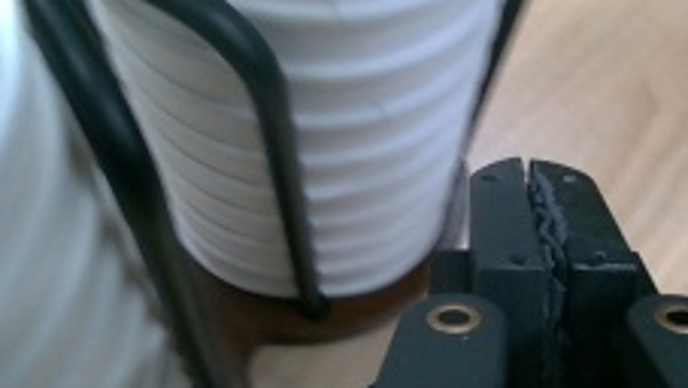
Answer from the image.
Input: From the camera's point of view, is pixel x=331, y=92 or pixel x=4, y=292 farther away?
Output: Pixel x=331, y=92.
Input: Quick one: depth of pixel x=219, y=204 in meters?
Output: Approx. 0.165m.
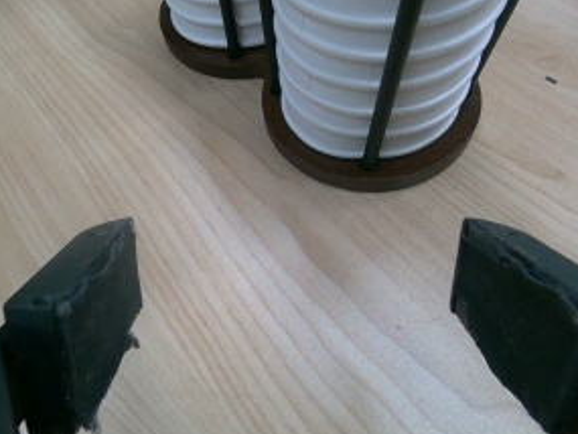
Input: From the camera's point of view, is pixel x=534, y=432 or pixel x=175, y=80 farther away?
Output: Pixel x=175, y=80.
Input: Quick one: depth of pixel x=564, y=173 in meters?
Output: Approx. 0.209m.
